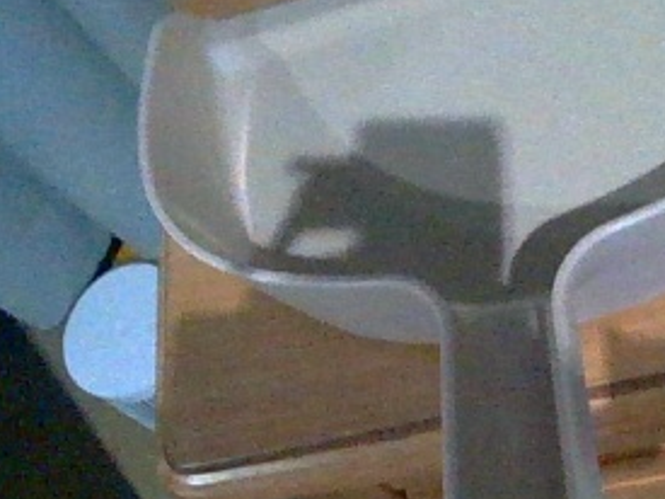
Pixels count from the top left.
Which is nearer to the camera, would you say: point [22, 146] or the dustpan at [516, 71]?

That would be the dustpan at [516, 71].

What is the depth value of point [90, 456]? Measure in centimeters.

93.2 centimeters from the camera.

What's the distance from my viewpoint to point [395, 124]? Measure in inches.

Maybe 13.0 inches.

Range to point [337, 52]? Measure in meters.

The camera is 0.351 meters from point [337, 52].

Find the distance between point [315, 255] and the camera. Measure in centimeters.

It's 31.6 centimeters away.

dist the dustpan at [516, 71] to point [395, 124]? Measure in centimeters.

The distance is about 4.4 centimeters.

